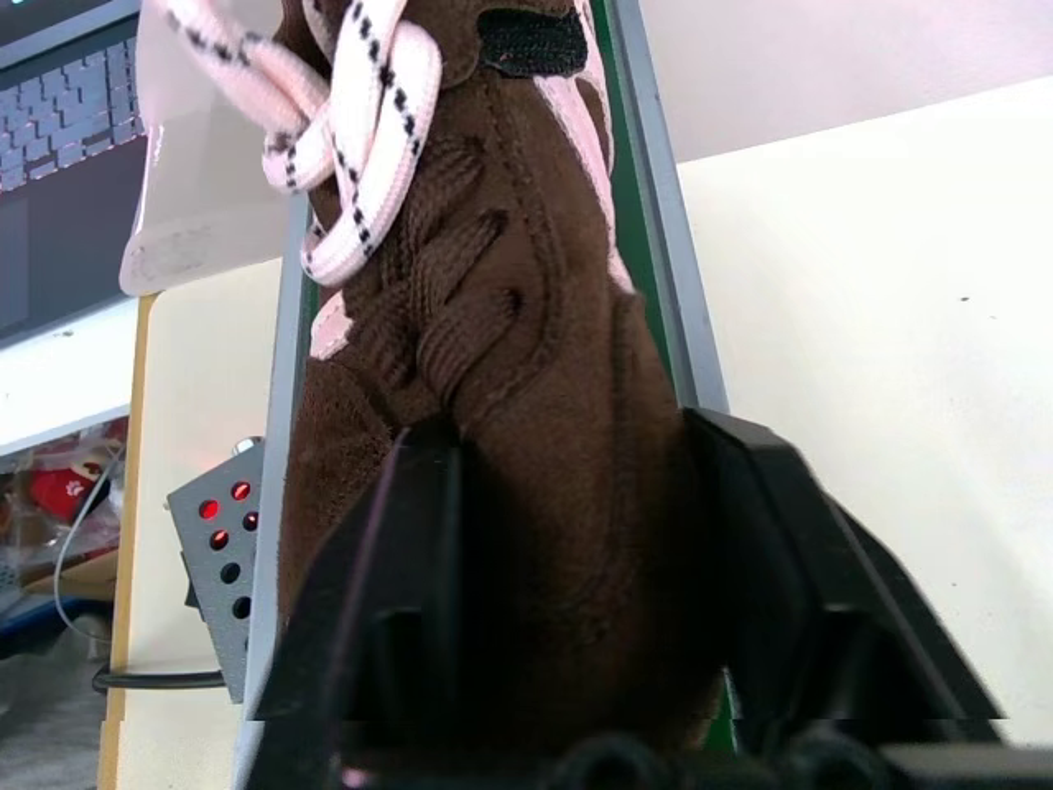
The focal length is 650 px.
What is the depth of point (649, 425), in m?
0.087
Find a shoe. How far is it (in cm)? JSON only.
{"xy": [451, 160], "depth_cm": 8.9}
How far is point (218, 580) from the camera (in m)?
0.165
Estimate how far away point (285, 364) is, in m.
0.144
